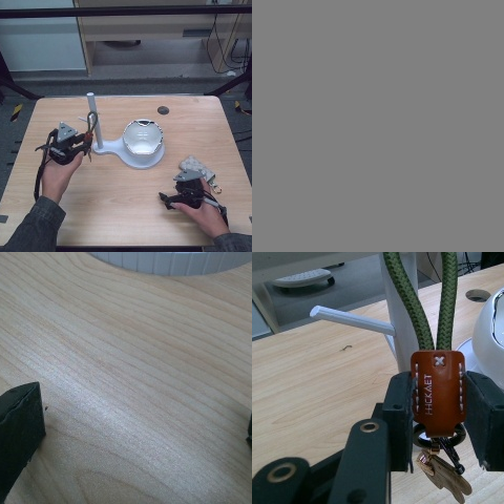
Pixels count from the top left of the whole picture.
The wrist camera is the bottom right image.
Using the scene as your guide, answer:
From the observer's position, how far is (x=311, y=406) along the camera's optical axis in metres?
0.297

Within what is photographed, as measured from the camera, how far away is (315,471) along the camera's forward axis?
2.72 inches

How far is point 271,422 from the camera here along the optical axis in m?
0.290

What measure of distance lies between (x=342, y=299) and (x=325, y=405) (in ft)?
5.147

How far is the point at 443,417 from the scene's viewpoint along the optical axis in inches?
3.68

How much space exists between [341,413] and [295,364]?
0.396ft

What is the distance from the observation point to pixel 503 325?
26.3cm

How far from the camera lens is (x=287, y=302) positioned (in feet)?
5.863

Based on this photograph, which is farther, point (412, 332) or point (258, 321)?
point (258, 321)

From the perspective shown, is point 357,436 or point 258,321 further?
point 258,321

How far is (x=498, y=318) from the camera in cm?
25.9

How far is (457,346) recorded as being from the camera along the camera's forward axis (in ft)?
1.083

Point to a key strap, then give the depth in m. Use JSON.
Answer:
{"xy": [437, 386], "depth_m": 0.094}

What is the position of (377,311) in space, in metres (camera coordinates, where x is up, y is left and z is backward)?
(0.122, -0.001, -0.422)

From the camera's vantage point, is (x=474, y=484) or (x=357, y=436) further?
(x=474, y=484)

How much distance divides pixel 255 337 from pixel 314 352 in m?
1.243

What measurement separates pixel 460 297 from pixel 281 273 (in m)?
1.138

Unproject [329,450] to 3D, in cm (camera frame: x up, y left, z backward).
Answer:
(-7.7, 5.0, -25.3)
